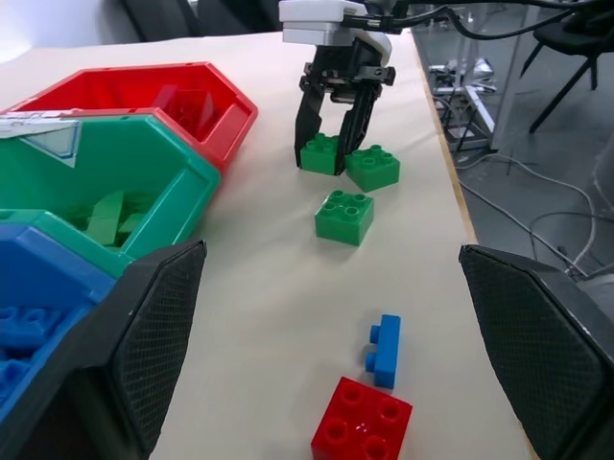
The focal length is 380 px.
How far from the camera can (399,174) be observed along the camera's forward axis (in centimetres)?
31.0

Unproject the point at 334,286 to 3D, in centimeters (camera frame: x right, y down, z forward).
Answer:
(1.7, 3.4, 23.5)

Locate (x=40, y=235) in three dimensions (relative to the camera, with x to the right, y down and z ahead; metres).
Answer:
(-0.125, 0.002, 0.176)

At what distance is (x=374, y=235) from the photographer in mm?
268

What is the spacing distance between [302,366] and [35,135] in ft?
0.846

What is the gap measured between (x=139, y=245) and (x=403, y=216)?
0.180 m

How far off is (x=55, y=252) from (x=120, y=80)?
273 mm

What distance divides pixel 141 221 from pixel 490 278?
199 mm

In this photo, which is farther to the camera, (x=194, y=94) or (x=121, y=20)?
(x=121, y=20)

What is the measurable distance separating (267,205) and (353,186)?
73 millimetres

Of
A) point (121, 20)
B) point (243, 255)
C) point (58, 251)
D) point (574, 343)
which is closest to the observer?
point (574, 343)

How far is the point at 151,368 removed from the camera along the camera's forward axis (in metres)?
0.066

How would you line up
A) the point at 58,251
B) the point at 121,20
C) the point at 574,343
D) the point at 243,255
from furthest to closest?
1. the point at 121,20
2. the point at 243,255
3. the point at 58,251
4. the point at 574,343

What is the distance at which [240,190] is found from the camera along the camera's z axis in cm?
32.8

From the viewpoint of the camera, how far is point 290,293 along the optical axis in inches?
9.21

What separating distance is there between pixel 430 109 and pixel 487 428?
0.334 metres

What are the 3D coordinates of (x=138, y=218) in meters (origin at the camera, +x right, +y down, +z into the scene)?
(-0.123, -0.010, 0.278)

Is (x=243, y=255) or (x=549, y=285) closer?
(x=549, y=285)

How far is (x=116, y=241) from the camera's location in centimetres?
26.2

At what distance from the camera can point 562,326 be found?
0.064 metres

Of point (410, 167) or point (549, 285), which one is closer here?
point (549, 285)

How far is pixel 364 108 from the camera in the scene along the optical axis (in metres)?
0.314

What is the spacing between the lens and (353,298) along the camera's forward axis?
225 millimetres
